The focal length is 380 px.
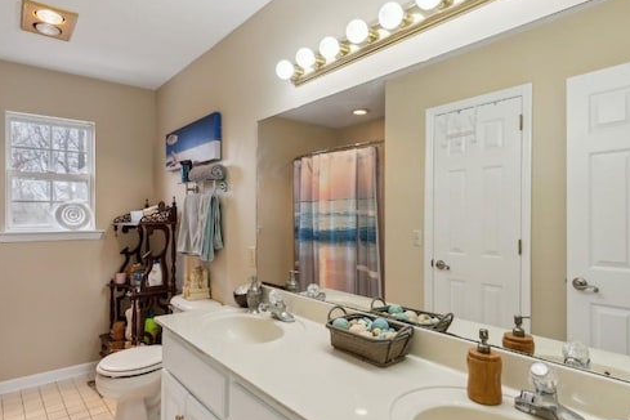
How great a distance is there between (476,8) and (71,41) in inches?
93.4

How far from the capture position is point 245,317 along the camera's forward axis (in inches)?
68.5

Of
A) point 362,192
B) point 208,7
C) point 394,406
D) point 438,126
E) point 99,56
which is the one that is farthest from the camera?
point 99,56

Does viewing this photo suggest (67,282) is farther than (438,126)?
Yes

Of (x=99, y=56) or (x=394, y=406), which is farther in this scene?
(x=99, y=56)

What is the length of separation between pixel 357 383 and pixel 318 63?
1.26m

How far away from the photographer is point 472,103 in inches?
45.8

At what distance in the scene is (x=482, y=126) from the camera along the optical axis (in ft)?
3.72

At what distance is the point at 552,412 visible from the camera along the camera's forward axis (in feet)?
2.82

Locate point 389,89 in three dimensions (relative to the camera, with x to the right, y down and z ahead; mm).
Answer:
(275, -446, 1404)

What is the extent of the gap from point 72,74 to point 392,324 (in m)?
3.02

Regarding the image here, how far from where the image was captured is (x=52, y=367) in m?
2.83

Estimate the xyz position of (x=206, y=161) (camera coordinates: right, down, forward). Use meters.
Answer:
(-0.71, -0.32, 2.46)

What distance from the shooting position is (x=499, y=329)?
3.65 ft

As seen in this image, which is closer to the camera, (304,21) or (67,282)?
(304,21)

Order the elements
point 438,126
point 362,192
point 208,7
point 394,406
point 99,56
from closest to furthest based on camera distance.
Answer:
point 394,406, point 438,126, point 362,192, point 208,7, point 99,56

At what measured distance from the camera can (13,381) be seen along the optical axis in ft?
8.79

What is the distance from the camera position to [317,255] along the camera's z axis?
1.76 metres

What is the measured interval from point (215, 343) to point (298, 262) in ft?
1.97

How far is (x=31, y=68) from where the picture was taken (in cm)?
271

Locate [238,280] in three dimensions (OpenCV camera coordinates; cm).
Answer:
(-44, 41, 220)

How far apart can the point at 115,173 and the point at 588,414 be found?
10.7ft

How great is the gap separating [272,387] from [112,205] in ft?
8.67
